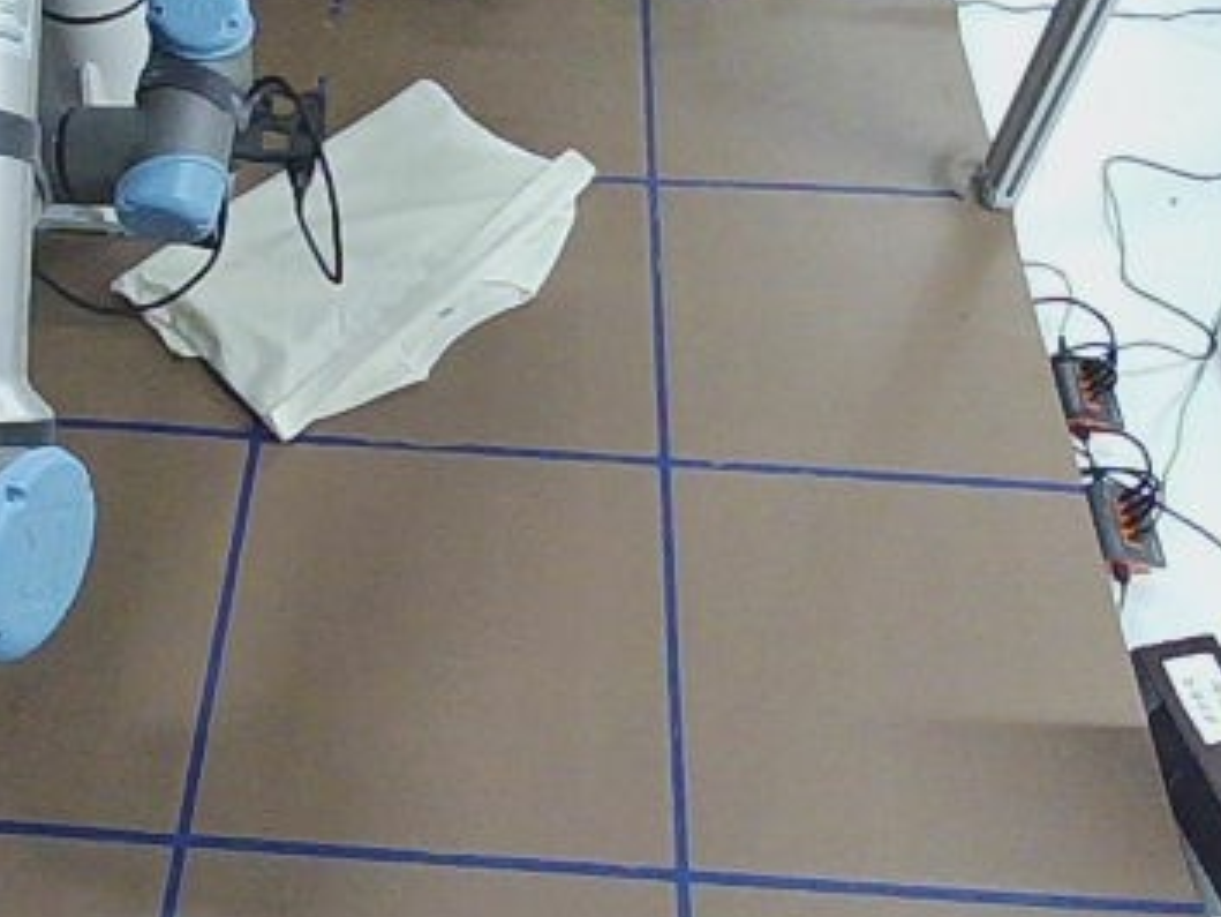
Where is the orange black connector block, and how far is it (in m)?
(1087, 385), 1.374 m
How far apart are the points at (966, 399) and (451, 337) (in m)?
0.520
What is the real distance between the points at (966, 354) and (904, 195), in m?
0.238
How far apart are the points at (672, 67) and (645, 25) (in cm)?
9.3
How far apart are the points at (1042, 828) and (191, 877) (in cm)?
68.1
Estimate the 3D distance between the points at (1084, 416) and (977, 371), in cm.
15.2
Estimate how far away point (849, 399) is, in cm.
128.1
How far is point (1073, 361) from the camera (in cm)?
138.4
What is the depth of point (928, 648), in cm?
111.9
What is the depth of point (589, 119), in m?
1.520
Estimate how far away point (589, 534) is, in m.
1.187
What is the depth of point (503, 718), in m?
1.080
